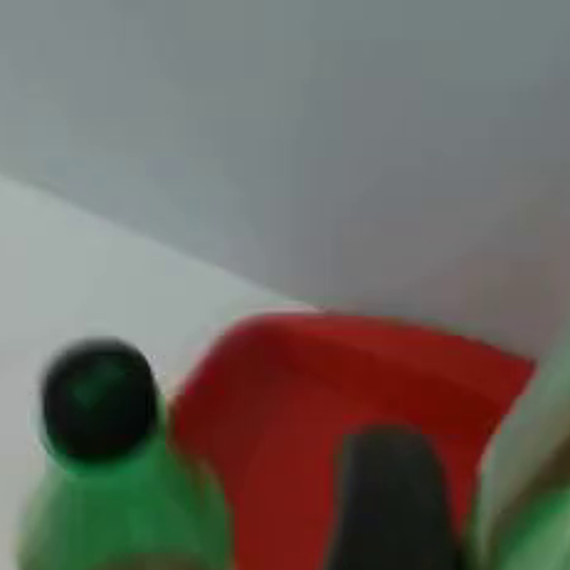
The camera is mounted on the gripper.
> To set a cup down right next to the black cap seen at (x=102, y=393), which side of the image should it go on, right or left? Answer in JSON.
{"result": "left"}
> To retreat from the black cap seen at (x=102, y=393), should a gripper at the image's centre head right or left in the picture? Answer in JSON.
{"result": "right"}
> Turn the image a quarter turn counterclockwise. Which of the black cap seen at (x=102, y=393) or the bottle seen at (x=122, y=546) would then be further right? Answer in JSON.
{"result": "the bottle"}
